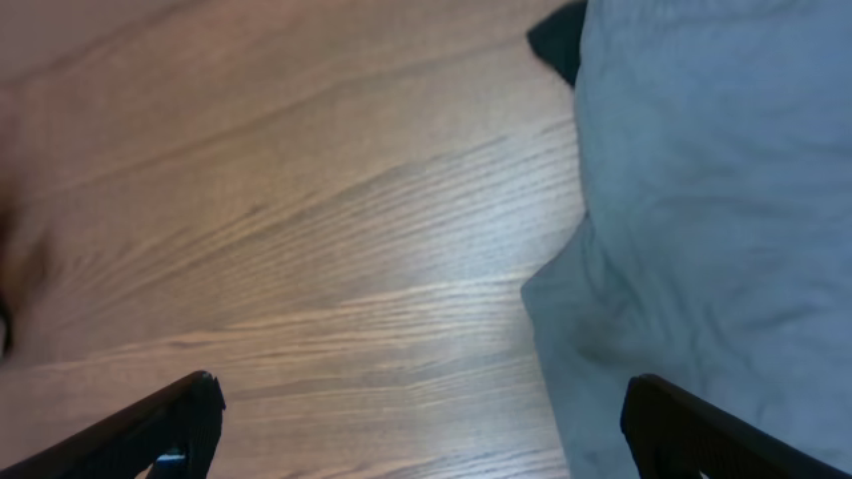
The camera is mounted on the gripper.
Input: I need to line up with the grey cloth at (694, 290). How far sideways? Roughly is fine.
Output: 20 centimetres to the right
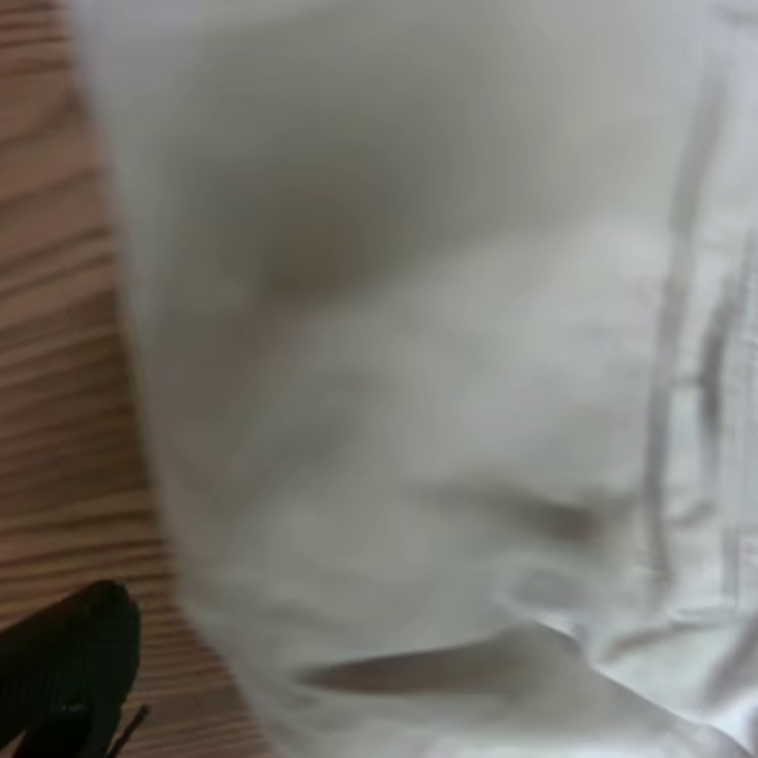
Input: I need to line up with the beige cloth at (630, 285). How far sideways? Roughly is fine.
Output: 5 centimetres to the right
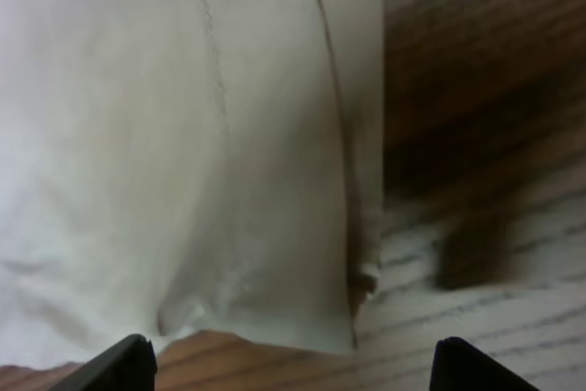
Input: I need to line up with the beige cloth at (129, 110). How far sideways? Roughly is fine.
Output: 4 centimetres to the left
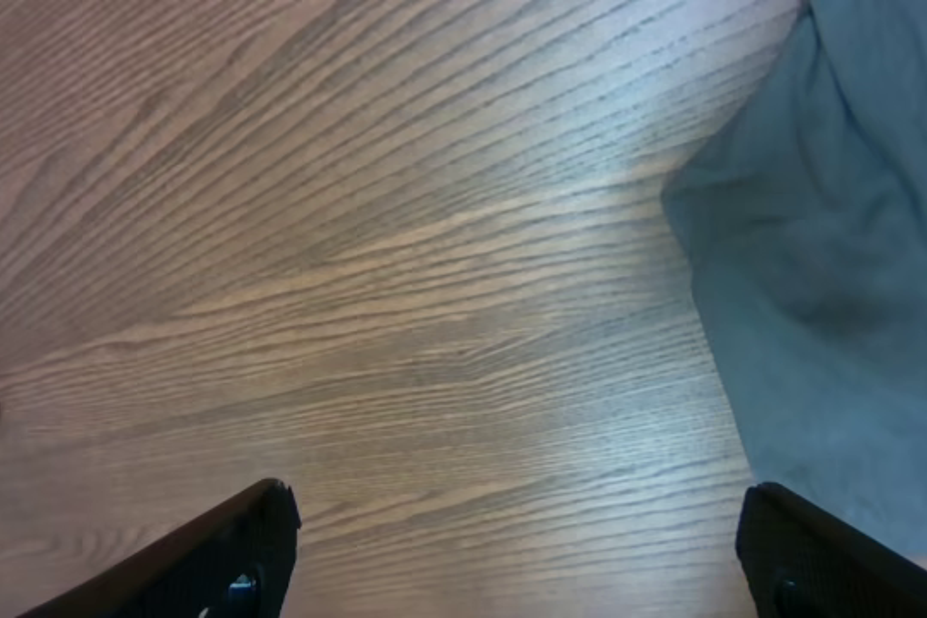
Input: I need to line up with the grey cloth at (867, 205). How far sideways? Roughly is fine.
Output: 14 centimetres to the right
